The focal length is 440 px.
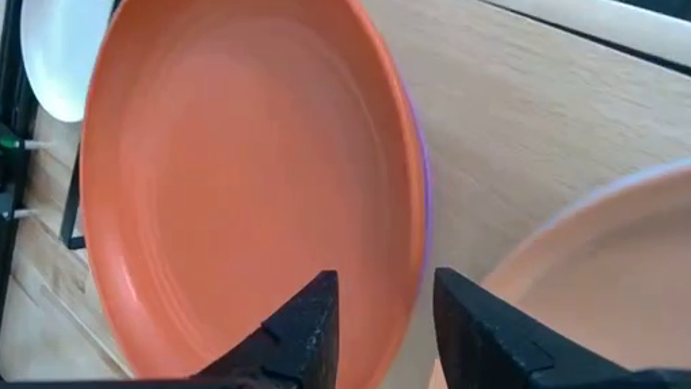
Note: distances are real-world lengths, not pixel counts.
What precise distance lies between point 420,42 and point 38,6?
551 mm

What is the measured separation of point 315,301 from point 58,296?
2.167 feet

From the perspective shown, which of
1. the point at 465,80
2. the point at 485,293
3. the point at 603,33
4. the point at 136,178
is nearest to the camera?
the point at 485,293

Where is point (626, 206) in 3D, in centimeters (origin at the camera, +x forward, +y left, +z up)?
(11.5, -7.4, -0.3)

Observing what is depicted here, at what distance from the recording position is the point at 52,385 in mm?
34

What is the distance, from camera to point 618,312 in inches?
5.02

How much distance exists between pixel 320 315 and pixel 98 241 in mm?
189

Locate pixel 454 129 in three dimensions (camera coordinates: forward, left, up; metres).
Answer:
(0.170, -0.042, 0.025)

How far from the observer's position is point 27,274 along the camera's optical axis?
25.20 inches

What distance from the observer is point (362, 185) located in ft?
0.539

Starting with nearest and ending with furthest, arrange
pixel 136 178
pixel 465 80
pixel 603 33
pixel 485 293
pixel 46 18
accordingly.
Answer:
pixel 485 293 < pixel 603 33 < pixel 465 80 < pixel 136 178 < pixel 46 18

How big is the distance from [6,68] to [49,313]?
0.342m

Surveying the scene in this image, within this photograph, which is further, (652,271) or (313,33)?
(313,33)

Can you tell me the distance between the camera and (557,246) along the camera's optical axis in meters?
0.126

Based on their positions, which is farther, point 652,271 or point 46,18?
point 46,18

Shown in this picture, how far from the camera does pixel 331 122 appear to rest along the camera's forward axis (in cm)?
17.0

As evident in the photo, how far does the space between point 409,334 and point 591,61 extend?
122 mm

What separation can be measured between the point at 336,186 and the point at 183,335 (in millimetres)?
111

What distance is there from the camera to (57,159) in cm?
57.6

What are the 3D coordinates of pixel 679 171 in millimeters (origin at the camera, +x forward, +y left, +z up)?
(103, -79, 5)

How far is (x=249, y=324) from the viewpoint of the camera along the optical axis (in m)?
0.193

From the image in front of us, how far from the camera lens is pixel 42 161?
23.44 inches

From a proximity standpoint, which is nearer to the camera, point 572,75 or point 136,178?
point 572,75
